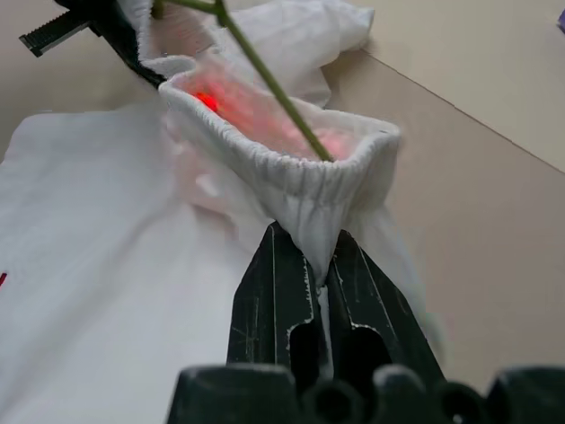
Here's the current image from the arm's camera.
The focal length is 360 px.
> The spot at pixel (x=325, y=219) to the spot at pixel (x=21, y=259), how far?
A) 4.7 inches
B) 8.5 inches
B) 8.5 inches
> Order the spot at pixel (x=320, y=301) and the spot at pixel (x=21, y=259) by distance to the camera: which is closest?
A) the spot at pixel (x=320, y=301)
B) the spot at pixel (x=21, y=259)
A) the spot at pixel (x=320, y=301)
> Distance from camera to the spot at pixel (x=285, y=265): does it exceed 6 inches?
A) Yes
B) No
B) No
> What is the depth value of the spot at pixel (x=30, y=194)?
A) 6.0 inches
B) 9.2 inches
B) 9.2 inches
> The spot at pixel (x=97, y=26) to the spot at pixel (x=520, y=393), how far?
A) 20.7 inches
B) 36.9 inches
C) 6.5 inches
D) 11.6 inches
D) 11.6 inches
> Quick one: the spot at pixel (x=325, y=219) or the spot at pixel (x=97, y=26), which is farther out from the camera?
A) the spot at pixel (x=325, y=219)
B) the spot at pixel (x=97, y=26)
B) the spot at pixel (x=97, y=26)
> What's the range from the camera to the spot at pixel (x=520, y=393)?
A) 1.9 inches
B) 1.1 inches
A) 1.9 inches
> What's the 3D distance the spot at pixel (x=320, y=301) to the spot at pixel (x=30, y=194)?
A) 44.4 inches
B) 20.6 inches
C) 9.6 inches
D) 95.5 inches
C) 9.6 inches
